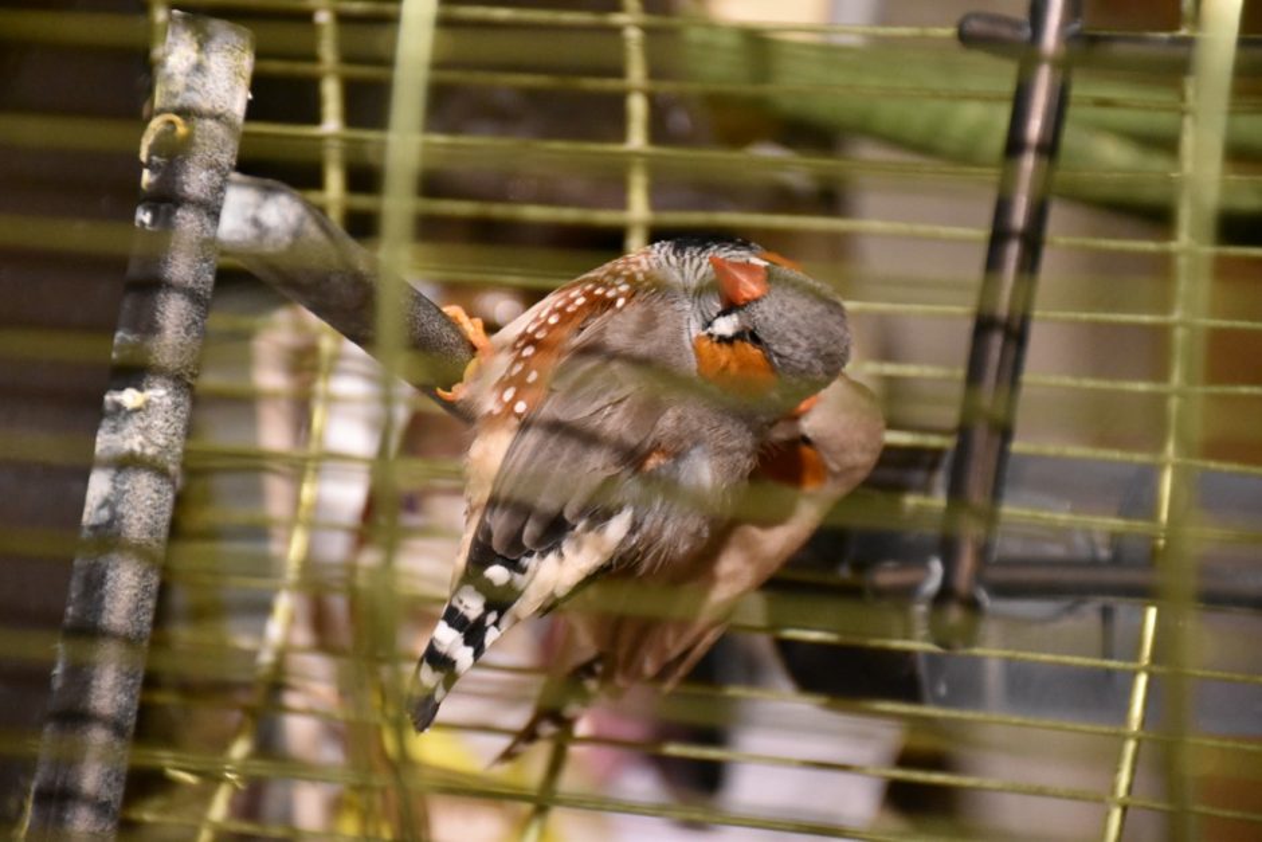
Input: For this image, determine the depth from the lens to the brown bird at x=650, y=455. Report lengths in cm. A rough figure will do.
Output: Approx. 26 centimetres
